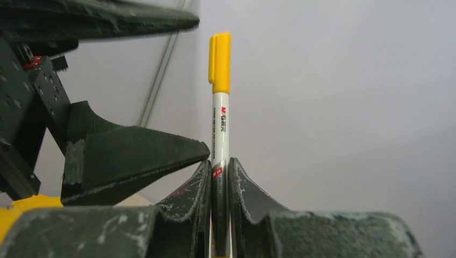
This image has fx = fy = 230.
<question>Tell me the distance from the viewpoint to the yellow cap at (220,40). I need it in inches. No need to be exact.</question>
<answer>6 in</answer>
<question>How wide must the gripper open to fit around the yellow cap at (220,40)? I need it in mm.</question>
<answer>13 mm</answer>
